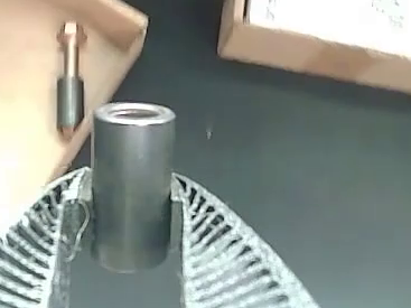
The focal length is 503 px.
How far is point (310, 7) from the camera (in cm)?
35.6
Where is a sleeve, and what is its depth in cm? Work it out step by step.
Position in the image: (133, 141)
Edges: (93, 186), (169, 189)
Size in the image = √((169 - 93)² + (189 - 186)²) = 76 px
Physical size ≈ 1.7 cm
Depth = focal length · physical size / size in the image = 503 · 1.7 / 76 = 11.3 cm
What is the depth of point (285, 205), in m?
0.347
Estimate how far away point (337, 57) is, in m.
0.361
